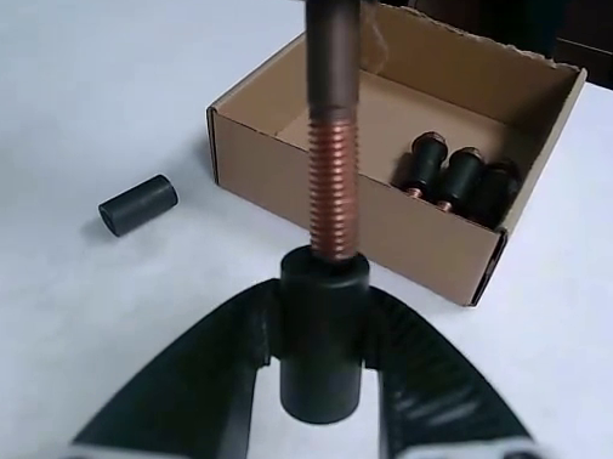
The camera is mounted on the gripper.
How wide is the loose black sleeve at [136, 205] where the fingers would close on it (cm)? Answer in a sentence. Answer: The width across the loose black sleeve at [136, 205] works out to 1.8cm.
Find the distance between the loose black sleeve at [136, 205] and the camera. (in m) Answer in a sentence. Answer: Along the camera's viewing axis, the loose black sleeve at [136, 205] is 0.269m out.
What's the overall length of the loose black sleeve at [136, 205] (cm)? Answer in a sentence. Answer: End to end, the loose black sleeve at [136, 205] spans about 3.6cm.
